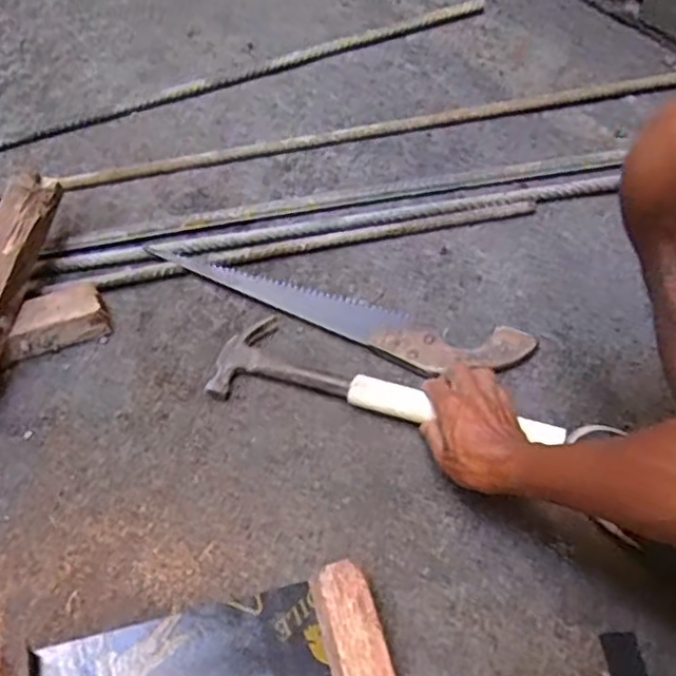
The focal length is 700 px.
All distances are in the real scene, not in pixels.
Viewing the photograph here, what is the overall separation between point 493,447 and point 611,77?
0.683 metres

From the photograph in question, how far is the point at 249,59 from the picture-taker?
3.434ft

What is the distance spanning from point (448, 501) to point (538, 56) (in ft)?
2.219

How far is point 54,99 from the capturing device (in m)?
1.014

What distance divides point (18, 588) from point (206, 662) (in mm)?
212

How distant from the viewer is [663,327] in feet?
1.542

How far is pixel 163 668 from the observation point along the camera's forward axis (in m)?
0.582

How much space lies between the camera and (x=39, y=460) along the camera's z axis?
0.737 metres

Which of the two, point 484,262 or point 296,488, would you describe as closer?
point 296,488

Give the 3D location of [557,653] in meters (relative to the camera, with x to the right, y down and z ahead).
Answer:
(0.192, 0.276, 0.620)

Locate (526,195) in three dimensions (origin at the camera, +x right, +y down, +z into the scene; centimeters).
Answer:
(23.6, -17.8, 86.7)

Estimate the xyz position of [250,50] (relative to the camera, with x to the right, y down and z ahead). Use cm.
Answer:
(-13.3, -43.7, 105.6)

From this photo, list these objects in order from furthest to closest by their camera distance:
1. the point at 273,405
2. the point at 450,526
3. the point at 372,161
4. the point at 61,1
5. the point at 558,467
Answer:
the point at 61,1, the point at 372,161, the point at 273,405, the point at 450,526, the point at 558,467

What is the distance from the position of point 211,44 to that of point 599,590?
0.906 m

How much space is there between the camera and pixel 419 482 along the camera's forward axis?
70.5 cm

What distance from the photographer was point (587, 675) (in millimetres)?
608

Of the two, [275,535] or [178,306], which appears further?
[178,306]

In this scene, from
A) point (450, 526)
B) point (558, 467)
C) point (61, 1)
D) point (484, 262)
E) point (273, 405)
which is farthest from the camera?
point (61, 1)

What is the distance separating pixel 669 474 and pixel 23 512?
0.594 meters

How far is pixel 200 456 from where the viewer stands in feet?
2.409

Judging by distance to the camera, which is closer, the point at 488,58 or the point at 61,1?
the point at 488,58

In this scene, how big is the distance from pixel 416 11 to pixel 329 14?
136 mm

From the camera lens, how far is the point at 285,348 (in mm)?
801
